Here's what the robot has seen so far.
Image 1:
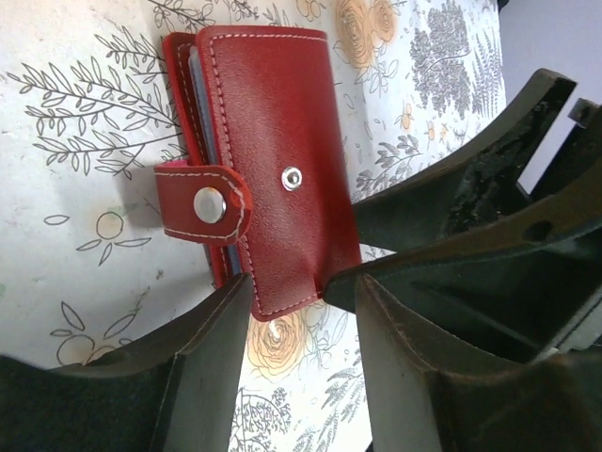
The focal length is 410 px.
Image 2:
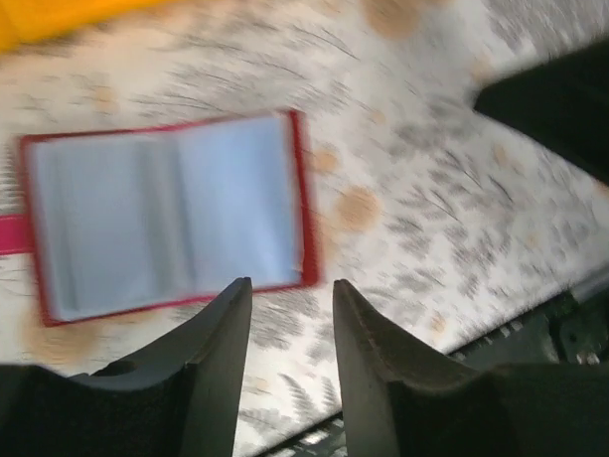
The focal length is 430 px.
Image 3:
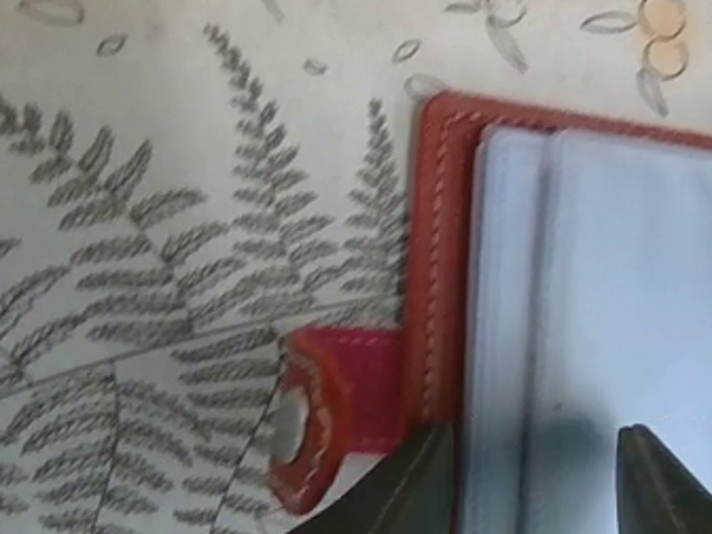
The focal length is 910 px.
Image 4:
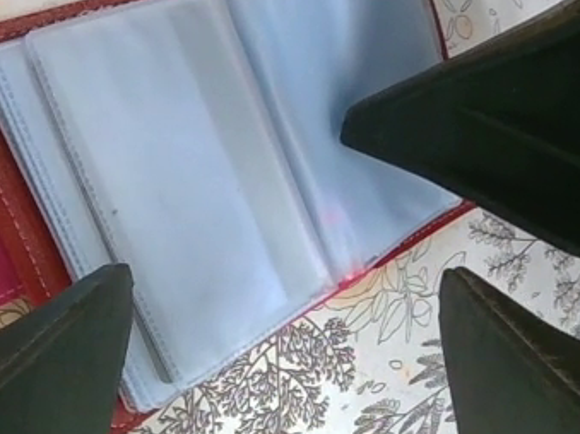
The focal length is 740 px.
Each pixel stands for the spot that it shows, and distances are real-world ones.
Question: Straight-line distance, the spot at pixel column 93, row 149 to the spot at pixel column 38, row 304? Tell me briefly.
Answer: 3.9 centimetres

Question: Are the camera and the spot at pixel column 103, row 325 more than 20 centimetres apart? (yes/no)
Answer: no

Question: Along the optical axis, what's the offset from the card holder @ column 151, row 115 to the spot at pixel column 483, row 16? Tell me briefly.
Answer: Roughly 9.0 centimetres.

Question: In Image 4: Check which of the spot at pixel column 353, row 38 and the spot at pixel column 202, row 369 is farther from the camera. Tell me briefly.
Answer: The spot at pixel column 353, row 38.

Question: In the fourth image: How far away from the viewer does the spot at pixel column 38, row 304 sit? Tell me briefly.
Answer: That's 17.3 centimetres.

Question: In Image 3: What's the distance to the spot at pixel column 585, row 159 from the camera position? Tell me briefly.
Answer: Its depth is about 15.1 centimetres.

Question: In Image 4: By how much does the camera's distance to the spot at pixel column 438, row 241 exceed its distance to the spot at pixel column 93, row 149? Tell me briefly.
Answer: It's 8.1 centimetres farther away.

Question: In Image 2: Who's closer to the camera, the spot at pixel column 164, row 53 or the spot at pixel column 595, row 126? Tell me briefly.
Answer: That's the spot at pixel column 595, row 126.

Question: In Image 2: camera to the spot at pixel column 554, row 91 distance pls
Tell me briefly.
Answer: Around 15.7 centimetres.

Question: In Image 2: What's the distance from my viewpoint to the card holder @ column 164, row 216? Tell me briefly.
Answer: I'd estimate 23.6 centimetres.

